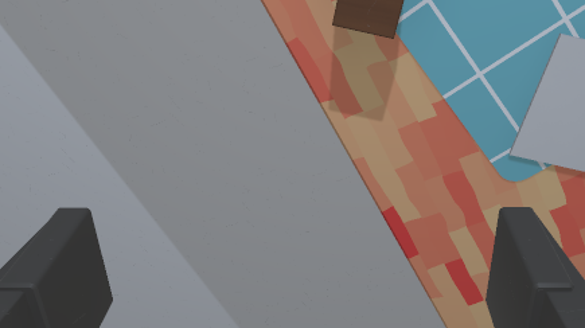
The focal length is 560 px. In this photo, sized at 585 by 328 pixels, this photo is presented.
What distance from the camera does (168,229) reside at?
4.023 ft

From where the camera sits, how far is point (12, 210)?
4.107 feet

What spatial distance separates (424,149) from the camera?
0.363 metres

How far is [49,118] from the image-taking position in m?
1.127

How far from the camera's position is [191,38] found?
3.302 ft

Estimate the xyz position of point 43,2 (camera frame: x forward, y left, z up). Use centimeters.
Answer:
(101.0, 42.9, 28.1)

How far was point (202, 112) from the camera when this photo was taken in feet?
3.532

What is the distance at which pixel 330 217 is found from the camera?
1.159 meters

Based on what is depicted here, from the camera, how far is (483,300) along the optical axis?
0.419 meters

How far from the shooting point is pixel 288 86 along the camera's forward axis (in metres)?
1.028

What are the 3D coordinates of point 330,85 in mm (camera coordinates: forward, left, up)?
(349, -24, 49)
